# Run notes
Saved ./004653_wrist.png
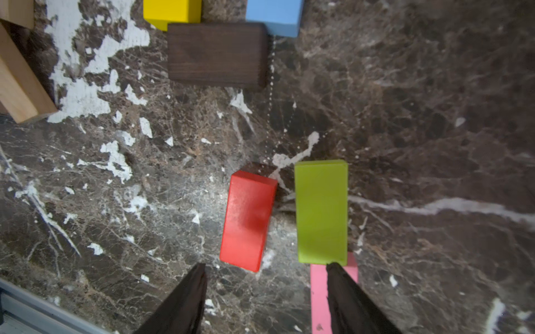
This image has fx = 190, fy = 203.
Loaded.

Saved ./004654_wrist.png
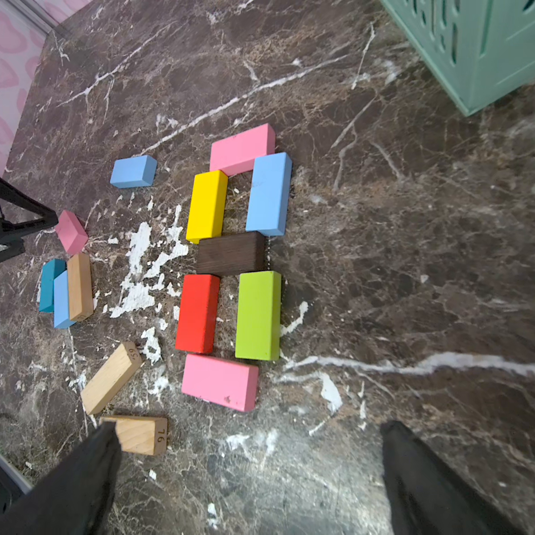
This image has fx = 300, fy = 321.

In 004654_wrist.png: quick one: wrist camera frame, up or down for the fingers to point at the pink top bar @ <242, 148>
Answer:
up
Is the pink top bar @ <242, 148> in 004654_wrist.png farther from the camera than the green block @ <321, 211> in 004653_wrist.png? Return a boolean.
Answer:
true
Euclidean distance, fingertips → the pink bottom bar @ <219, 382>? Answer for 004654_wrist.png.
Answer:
5.3 inches
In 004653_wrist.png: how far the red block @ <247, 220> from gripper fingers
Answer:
1.4 inches
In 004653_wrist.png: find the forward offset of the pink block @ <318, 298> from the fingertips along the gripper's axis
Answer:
0.5 inches
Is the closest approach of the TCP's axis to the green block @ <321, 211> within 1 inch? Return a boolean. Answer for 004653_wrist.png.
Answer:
false
